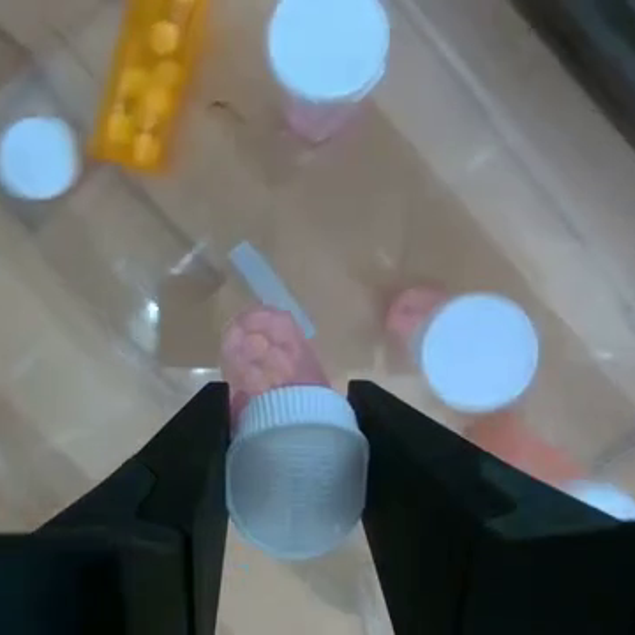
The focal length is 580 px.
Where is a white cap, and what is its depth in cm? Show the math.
Position in the image: (297, 457)
Edge pixels: (297, 387), (297, 558)
Span in the image = 558 - 387 = 171 px
Real span ~ 2.6 cm
Depth = focal length * real span / span in the image = 580 * 2.6 / 171 = 8.8 cm
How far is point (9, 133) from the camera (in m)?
0.193
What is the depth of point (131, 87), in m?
0.188
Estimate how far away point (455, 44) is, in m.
0.181
